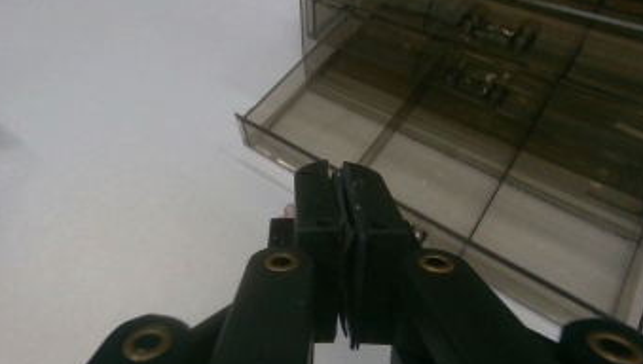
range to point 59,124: 29.0 cm
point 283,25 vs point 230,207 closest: Point 230,207
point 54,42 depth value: 34.6 cm
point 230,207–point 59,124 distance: 15.5 cm
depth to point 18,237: 23.8 cm
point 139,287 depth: 22.0 cm
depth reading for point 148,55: 33.2 cm
